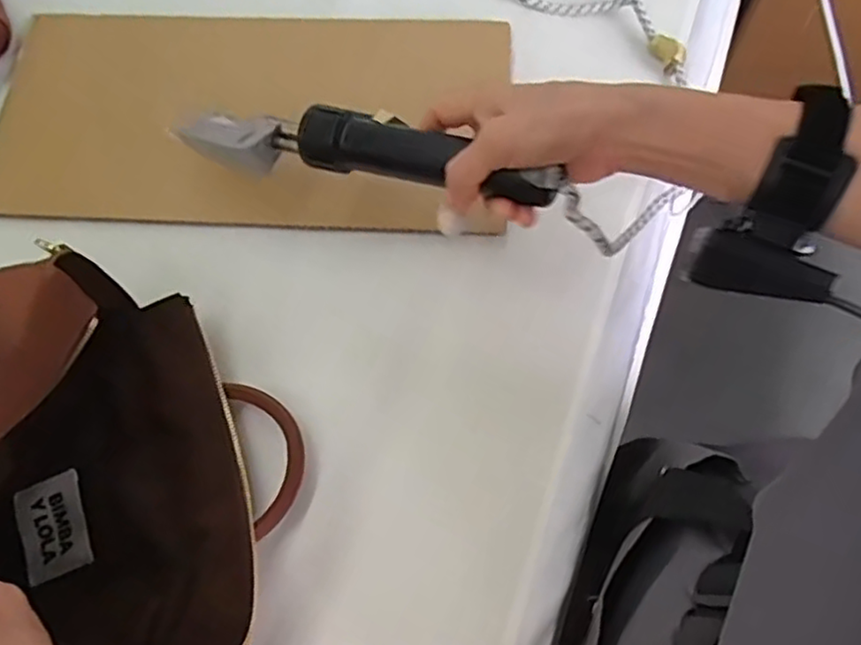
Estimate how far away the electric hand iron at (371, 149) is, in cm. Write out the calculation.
Opposite edges: (179, 127), (565, 174)
True size across the view: about 24.2 cm
Apparent size = sqrt((565 - 179)^2 + (174 - 127)^2) = 389 px
Focal length: about 680 px
Distance from the camera = focal length * true size / apparent size = 680 * 24.2 / 389 = 42.3 cm
